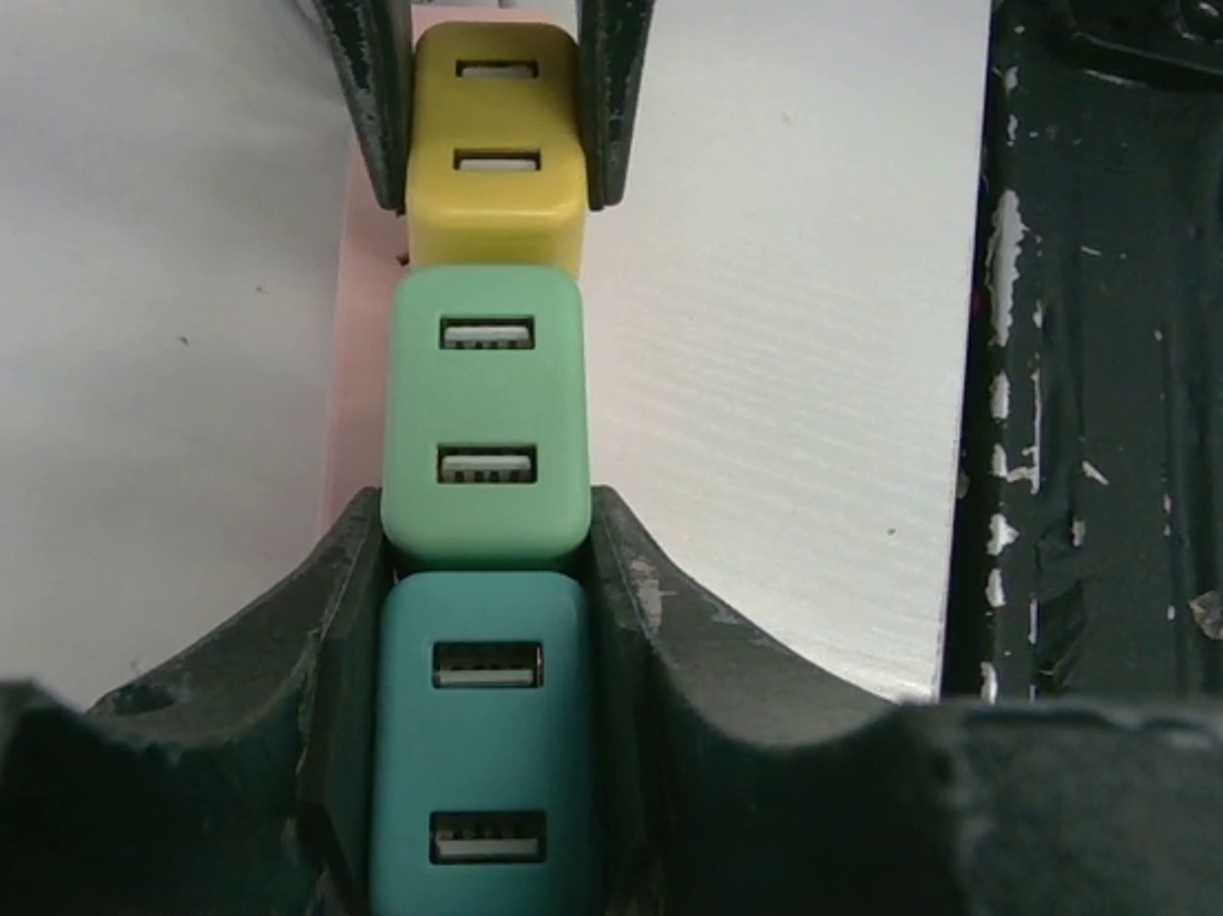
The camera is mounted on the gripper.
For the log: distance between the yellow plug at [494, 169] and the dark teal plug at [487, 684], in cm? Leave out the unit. 6.9
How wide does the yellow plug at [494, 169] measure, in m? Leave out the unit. 0.024
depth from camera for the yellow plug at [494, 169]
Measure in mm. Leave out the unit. 134
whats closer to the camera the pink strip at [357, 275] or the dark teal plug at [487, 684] dark teal plug
